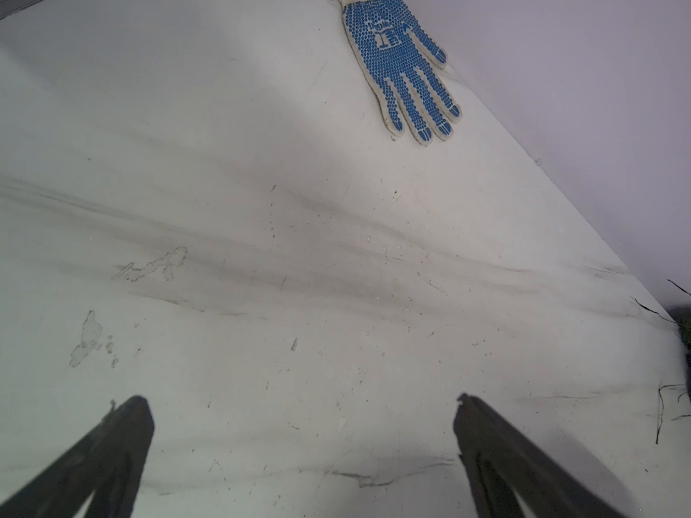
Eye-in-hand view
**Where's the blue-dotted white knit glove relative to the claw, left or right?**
right

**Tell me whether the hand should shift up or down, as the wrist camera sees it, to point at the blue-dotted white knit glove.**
up

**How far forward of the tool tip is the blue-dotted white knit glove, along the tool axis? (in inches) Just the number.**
14.2

